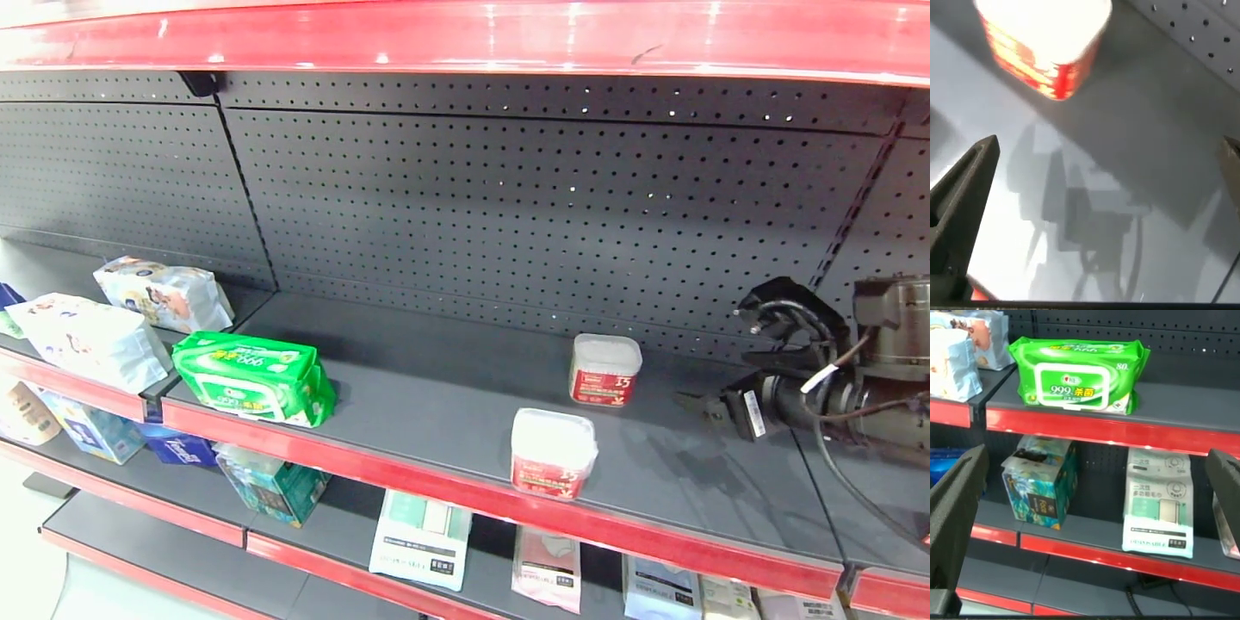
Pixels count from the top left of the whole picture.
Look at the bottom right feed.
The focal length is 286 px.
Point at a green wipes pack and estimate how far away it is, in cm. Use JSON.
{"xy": [1078, 374], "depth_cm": 41.6}
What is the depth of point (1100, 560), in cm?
70.6
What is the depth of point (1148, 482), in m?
0.73
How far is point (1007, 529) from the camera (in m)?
0.73
